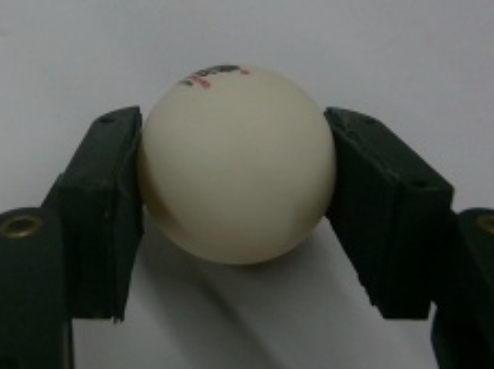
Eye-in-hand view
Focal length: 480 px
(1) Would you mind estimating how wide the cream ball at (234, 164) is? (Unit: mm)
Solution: about 33 mm
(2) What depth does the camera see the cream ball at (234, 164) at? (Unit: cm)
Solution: about 7.1 cm
